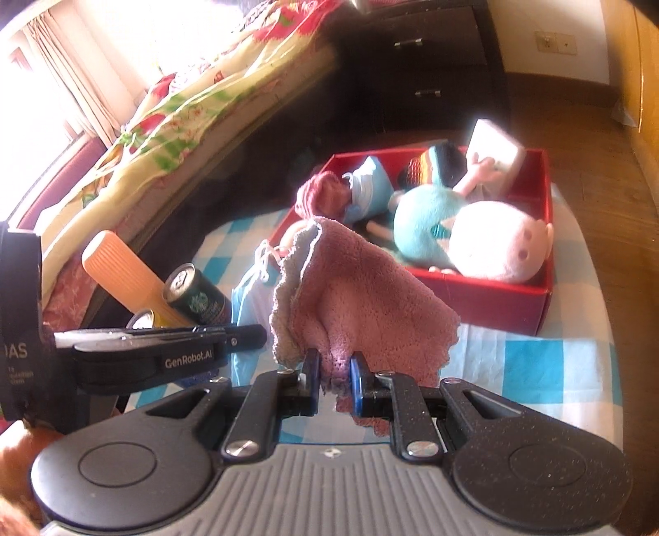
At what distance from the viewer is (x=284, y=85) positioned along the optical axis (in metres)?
0.729

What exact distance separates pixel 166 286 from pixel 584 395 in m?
0.445

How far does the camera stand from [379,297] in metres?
0.140

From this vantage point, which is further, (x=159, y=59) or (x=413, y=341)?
(x=159, y=59)

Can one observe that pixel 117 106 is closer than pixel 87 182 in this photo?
No

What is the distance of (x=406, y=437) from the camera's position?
6.0cm

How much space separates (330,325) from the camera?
133 millimetres

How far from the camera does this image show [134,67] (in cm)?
168.6

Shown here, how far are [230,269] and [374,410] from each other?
41.4cm

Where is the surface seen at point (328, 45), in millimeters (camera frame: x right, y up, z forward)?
(-15, 825, 807)

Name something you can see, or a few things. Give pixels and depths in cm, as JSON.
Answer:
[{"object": "pink towel", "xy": [363, 288], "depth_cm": 13.9}]

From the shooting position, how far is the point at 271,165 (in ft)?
2.564

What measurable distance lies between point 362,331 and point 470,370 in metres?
0.150

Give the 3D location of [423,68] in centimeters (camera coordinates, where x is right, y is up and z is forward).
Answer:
(28.9, 69.4, 76.2)

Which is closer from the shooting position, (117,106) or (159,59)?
(159,59)

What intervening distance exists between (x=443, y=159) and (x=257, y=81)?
654mm

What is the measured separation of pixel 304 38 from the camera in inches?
28.45

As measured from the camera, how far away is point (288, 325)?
13.2 centimetres
